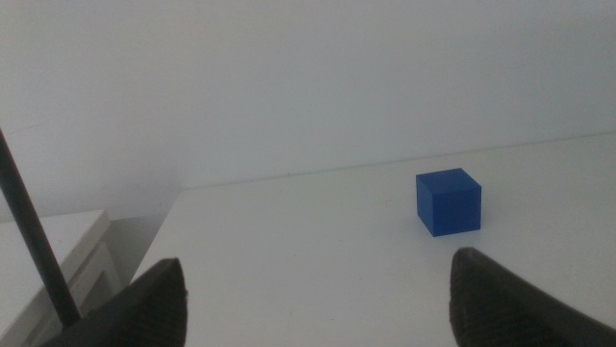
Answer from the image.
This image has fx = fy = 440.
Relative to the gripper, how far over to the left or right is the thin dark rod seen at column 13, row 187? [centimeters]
24.6 cm left.
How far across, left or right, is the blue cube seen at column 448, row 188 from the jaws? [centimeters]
13.4 cm right.
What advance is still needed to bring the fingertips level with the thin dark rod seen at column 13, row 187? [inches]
9.2 in.
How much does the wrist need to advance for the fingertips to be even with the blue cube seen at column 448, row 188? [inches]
11.6 in.
